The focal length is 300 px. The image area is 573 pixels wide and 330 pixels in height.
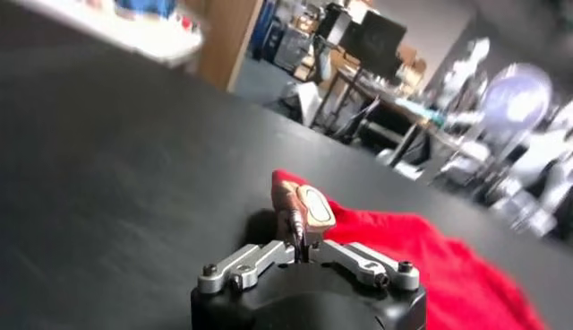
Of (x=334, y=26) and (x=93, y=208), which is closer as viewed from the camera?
(x=93, y=208)

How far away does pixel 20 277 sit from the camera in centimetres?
14.4

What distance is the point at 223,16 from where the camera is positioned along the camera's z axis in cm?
103.3

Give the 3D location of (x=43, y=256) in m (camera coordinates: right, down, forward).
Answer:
(-0.131, 0.048, 0.157)

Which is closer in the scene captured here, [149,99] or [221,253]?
[221,253]

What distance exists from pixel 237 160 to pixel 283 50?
6.057 meters

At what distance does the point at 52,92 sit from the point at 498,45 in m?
8.117

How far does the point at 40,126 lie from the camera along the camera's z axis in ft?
0.788

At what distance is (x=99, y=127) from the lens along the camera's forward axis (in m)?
0.277

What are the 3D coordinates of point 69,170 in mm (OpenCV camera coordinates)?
(-161, 3, 215)

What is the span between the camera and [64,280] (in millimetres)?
152

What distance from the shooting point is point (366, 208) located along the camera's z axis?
1.315 feet

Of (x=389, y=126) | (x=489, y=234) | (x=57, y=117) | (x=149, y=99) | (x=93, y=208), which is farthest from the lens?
(x=389, y=126)

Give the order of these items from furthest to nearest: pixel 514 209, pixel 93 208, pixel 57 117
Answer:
pixel 514 209 > pixel 57 117 > pixel 93 208

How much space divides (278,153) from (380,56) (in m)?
1.894

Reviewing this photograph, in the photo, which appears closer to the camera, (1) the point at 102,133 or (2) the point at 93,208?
(2) the point at 93,208

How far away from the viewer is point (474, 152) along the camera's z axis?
152.4 centimetres

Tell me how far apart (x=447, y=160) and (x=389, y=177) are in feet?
4.459

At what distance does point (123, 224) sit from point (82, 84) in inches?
8.69

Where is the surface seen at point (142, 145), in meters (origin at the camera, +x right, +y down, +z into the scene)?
(-0.140, -0.020, 0.284)

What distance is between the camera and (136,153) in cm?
27.0

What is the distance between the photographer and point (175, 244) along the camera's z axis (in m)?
0.205

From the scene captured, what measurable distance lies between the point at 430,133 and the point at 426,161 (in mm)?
1386
